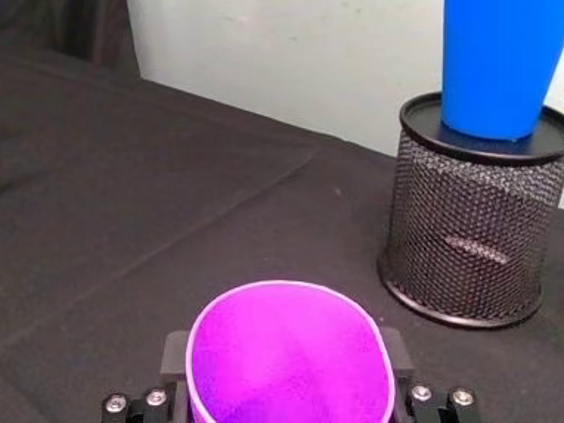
Prompt: What distance is the purple cup near column 285, row 392 from the camera at? Answer in a sentence.
Response: The depth is 17.4 cm.

Prompt: What's the depth of the blue cup near column 507, row 37 in this frame? Answer in a sentence.
Response: It's about 25.1 cm away.

Prompt: How much farther than the point at column 427, row 190 is the point at column 203, row 170 from the camera? Tell me briefly.
Response: Close to 16.7 cm.

Prompt: So which is further, the point at column 217, row 12 or the point at column 480, row 75? Answer in a sentence.
Response: It's the point at column 217, row 12.

Prompt: For this image, determine the depth of the point at column 71, row 174. Tell me briefly.
Response: Around 43.6 cm.

Prompt: Is the gap between the camera and the point at column 520, row 226 smaller than 60 cm? Answer yes or no.
Response: Yes

